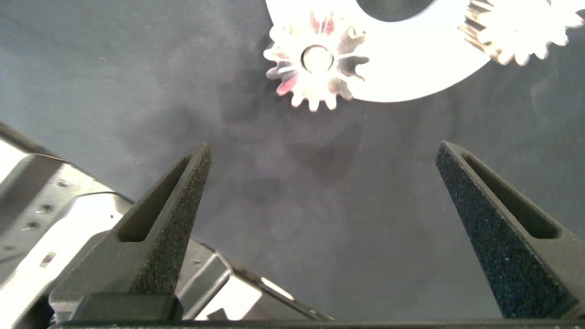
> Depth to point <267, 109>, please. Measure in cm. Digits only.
19.9
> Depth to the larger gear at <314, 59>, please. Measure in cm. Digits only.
16.5
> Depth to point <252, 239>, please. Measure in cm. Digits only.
27.6
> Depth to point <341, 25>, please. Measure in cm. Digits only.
15.7
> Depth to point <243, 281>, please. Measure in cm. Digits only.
39.8
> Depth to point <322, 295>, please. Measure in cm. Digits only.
31.8
